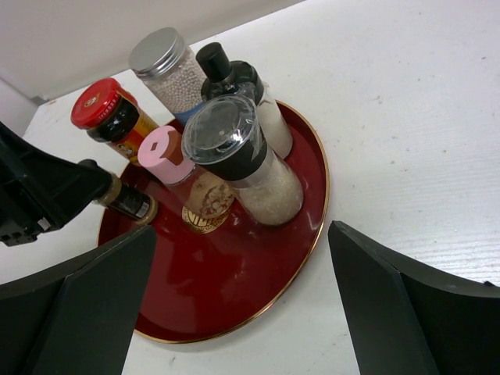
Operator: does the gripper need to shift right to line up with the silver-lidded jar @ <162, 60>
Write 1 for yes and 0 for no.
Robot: 0
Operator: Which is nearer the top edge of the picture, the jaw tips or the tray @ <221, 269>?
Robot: the jaw tips
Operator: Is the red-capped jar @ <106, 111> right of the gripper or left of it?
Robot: left
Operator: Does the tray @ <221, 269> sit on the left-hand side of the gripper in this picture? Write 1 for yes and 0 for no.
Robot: 1
